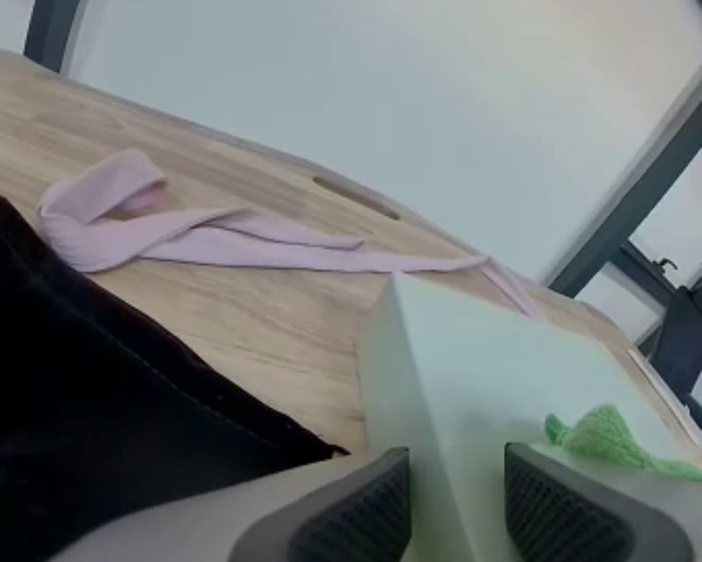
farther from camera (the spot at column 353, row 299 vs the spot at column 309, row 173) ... The spot at column 309, row 173
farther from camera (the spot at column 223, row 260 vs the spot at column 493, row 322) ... The spot at column 223, row 260
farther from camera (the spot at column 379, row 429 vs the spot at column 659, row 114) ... The spot at column 659, row 114
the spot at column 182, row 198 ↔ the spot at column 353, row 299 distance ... 15.4cm
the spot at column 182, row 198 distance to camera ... 24.2cm
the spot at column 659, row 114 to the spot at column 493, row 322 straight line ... 107.1cm
